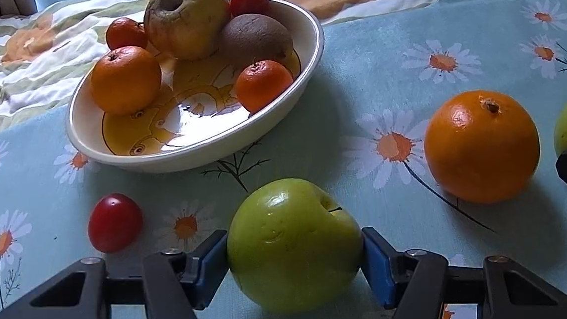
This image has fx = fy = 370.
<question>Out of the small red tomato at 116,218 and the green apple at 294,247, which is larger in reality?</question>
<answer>the green apple</answer>
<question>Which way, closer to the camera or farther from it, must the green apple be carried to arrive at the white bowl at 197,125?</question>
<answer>farther</answer>
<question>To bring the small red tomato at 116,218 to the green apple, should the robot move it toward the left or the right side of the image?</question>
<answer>right</answer>
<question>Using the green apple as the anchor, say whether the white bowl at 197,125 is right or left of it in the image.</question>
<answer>left</answer>
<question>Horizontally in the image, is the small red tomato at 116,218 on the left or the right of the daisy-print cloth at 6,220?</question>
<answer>right</answer>
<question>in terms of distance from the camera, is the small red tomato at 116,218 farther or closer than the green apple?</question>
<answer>farther</answer>
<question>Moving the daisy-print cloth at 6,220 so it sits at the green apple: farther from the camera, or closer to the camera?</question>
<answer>closer</answer>
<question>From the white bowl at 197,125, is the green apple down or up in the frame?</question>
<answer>down</answer>
